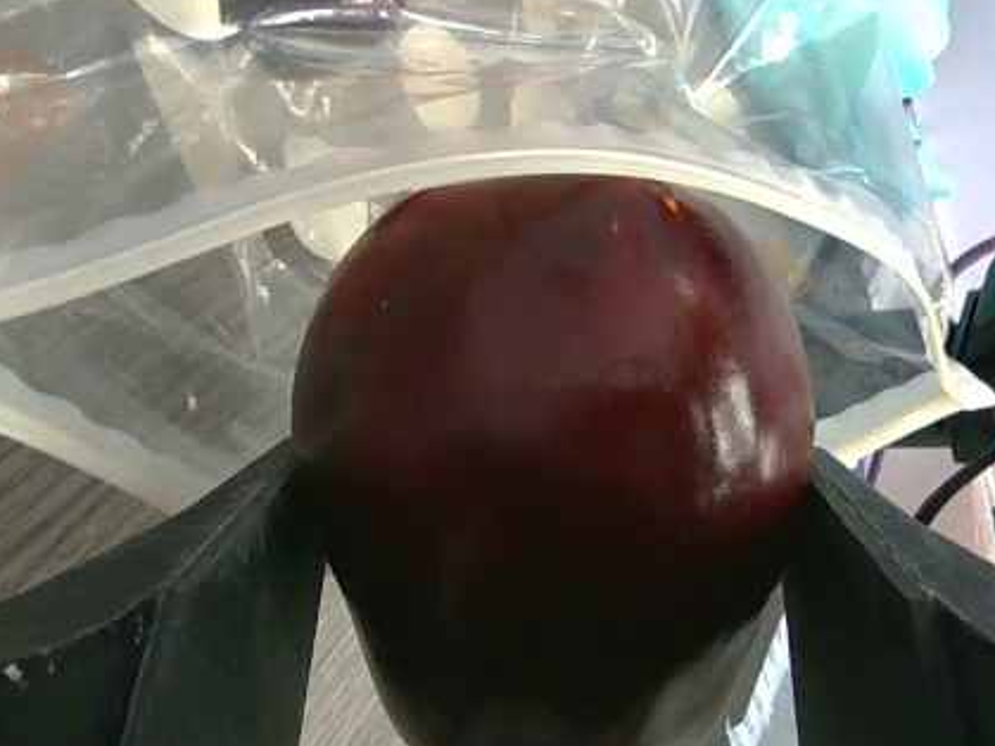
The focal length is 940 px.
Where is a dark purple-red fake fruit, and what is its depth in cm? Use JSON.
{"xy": [552, 407], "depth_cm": 10.5}
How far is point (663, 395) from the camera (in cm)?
10.6
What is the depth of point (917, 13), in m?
0.468
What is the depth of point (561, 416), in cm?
10.5
